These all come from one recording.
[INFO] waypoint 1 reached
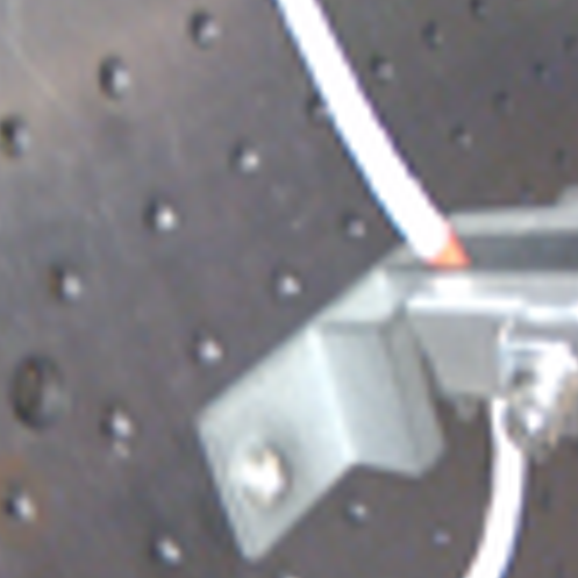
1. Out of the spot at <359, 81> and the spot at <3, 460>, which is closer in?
the spot at <3, 460>
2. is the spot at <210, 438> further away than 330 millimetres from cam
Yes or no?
no
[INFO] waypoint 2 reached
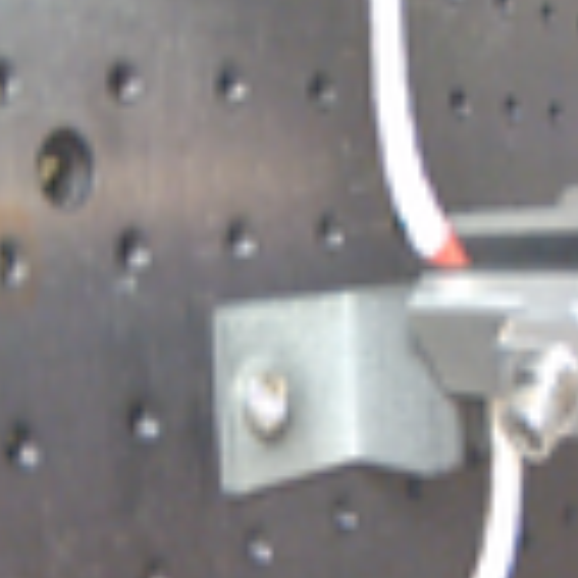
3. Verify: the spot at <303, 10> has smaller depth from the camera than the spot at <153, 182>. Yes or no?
no
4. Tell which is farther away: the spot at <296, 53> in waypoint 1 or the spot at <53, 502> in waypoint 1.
the spot at <296, 53> in waypoint 1
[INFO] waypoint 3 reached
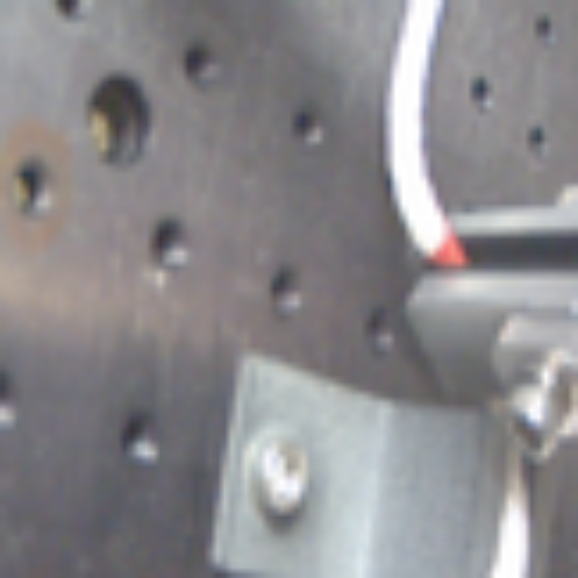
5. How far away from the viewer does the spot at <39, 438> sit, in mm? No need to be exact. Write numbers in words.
one hundred eight millimetres
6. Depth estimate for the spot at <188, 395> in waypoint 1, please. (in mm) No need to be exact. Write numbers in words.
one hundred sixty-three millimetres
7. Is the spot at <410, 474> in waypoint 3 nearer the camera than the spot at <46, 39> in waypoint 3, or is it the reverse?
the spot at <46, 39> in waypoint 3
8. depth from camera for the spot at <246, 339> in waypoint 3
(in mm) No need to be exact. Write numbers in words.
one hundred thirty-one millimetres
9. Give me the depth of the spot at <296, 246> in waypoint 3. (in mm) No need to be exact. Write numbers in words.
one hundred thirty-eight millimetres
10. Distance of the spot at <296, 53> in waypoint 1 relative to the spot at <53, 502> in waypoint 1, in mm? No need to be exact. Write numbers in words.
ninety-seven millimetres
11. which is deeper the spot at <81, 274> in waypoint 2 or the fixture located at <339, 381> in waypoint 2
the fixture located at <339, 381> in waypoint 2
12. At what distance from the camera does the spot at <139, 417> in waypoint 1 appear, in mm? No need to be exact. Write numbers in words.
one hundred fifty-six millimetres
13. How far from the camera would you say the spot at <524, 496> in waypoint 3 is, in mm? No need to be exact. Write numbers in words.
one hundred thirty-one millimetres
